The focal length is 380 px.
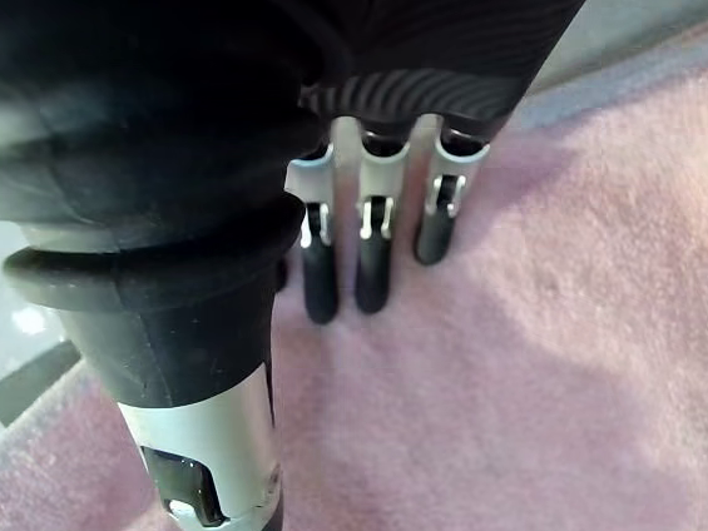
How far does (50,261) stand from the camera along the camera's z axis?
5.4 centimetres

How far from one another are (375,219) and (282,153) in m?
0.09

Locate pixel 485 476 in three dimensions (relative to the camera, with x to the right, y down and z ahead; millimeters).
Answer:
(53, 85, 148)

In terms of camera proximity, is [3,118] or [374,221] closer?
[3,118]

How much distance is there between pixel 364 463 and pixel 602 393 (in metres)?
0.10

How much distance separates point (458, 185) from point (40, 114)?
4.92 inches

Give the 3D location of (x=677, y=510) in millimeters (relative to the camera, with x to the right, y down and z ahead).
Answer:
(126, 95, 141)

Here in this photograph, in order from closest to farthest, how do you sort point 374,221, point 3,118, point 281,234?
point 3,118 → point 281,234 → point 374,221

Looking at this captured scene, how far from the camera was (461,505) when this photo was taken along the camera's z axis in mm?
144

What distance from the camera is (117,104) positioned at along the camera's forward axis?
0.148 ft

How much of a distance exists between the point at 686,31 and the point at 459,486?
22.6 cm

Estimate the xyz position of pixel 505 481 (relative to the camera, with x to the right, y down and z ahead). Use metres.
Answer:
(0.061, 0.087, 0.148)

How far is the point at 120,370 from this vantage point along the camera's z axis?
0.06 metres

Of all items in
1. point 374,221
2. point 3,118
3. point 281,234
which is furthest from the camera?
point 374,221

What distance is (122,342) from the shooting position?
60mm

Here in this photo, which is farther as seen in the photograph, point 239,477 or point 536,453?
point 536,453

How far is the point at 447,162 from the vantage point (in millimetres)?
134

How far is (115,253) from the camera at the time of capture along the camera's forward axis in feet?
0.17

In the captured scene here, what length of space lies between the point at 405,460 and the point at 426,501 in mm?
17

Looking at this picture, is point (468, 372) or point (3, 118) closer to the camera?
point (3, 118)

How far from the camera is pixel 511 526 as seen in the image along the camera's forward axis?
142 millimetres

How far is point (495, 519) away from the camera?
0.14 metres

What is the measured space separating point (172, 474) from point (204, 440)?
0.01 metres
